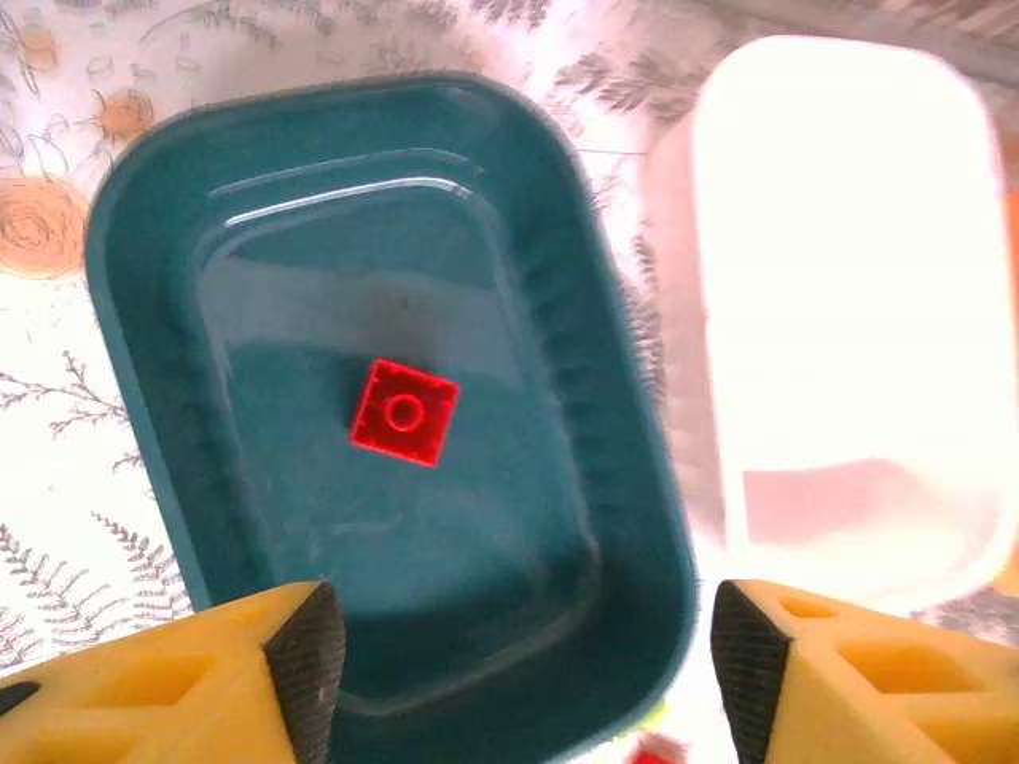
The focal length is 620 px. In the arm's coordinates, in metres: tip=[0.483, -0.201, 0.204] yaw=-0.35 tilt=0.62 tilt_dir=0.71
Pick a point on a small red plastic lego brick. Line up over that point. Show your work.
Small red plastic lego brick: pixel (405, 413)
Going straight down, the gripper lands at: (384, 498)
Gap right in the picture ≈ 0.003 m
Gap up in the picture ≈ 0.035 m
Picture right, in the arm's axes = (cos(yaw), sin(yaw)) = (cos(-0.35), sin(-0.35)) = (0.939, -0.343)
Picture up, in the arm's axes = (-sin(yaw), cos(yaw)) = (0.343, 0.939)
Move = gap right × picture right + gap up × picture up = 0.003 × (0.939, -0.343) + 0.035 × (0.343, 0.939) = (0.015, 0.032) m
Goal = tip + move = (0.483, -0.201) + (0.015, 0.032) = (0.498, -0.169) m
Distance to move = √(0.015² + 0.032²) = 0.035 m
Lined up to begin with (within 0.02 m)? 0.035 ≥ 0.02, so no
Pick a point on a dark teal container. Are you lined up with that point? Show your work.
Dark teal container: pixel (292, 239)
Going straight down, the gripper lands at: (384, 498)
Gap right in the picture ≈ -0.038 m
Gap up in the picture ≈ 0.107 m
Picture right, in the arm's axes = (cos(yaw), sin(yaw)) = (cos(-0.35), sin(-0.35)) = (0.939, -0.343)
Picture up, in the arm's axes = (-sin(yaw), cos(yaw)) = (0.343, 0.939)
Move = gap right × picture right + gap up × picture up = -0.038 × (0.939, -0.343) + 0.107 × (0.343, 0.939) = (0.001, 0.114) m
Goal = tip + move = (0.483, -0.201) + (0.001, 0.114) = (0.484, -0.087) m
Distance to move = √(0.001² + 0.114²) = 0.114 m
Lined up (within 0.02 m)? 0.114 ≥ 0.02, so no
